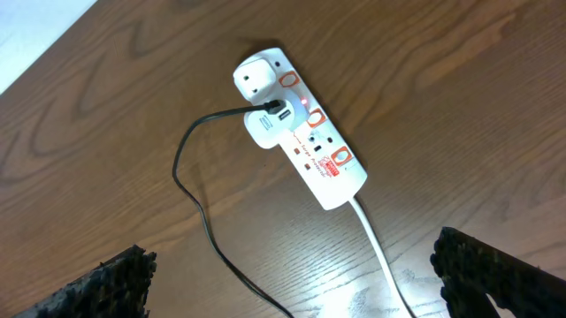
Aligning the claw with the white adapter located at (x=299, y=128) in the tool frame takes 0.021m right and 0.038m down.
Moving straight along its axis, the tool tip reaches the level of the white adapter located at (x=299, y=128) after 0.251m.
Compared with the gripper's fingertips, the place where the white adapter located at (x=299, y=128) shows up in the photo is higher.
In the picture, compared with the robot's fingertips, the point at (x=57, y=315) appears lower.
